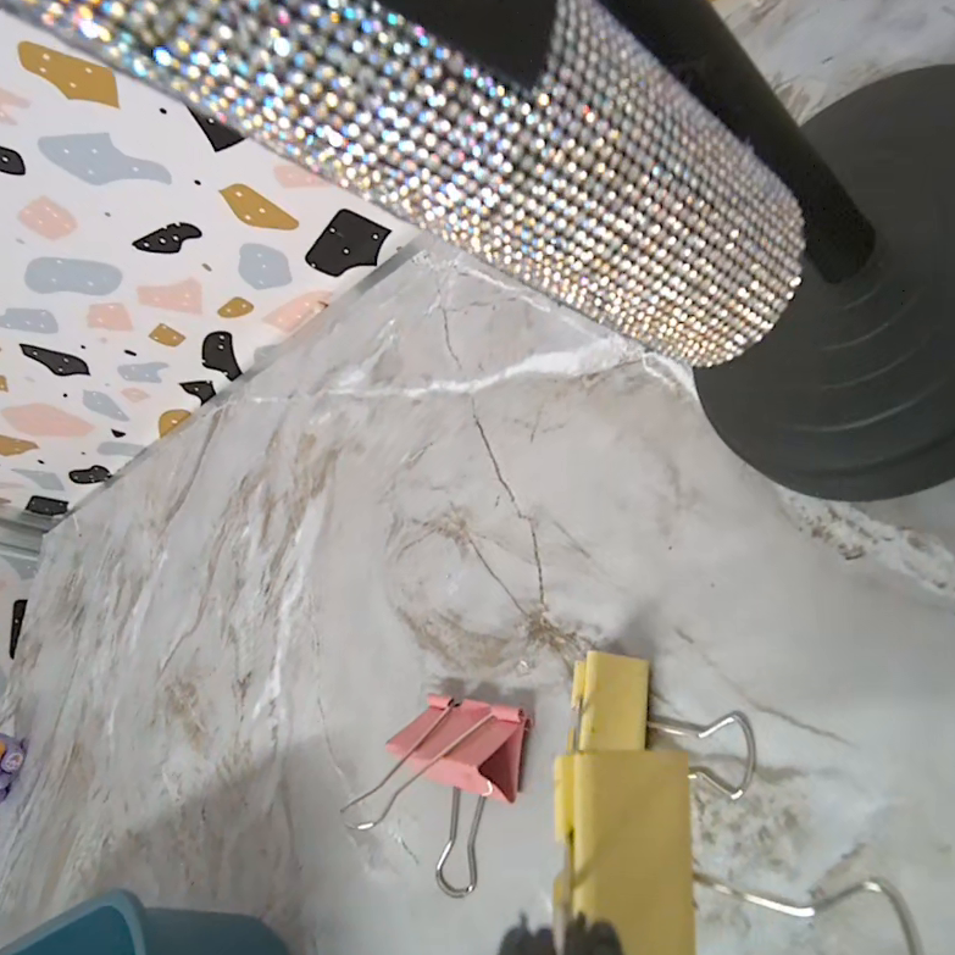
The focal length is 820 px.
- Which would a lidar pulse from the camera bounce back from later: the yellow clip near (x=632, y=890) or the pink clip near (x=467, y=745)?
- the pink clip
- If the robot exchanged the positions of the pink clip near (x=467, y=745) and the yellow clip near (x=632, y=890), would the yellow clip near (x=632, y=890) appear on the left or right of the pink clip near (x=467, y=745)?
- left
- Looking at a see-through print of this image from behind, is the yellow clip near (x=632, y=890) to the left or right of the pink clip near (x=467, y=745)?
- left
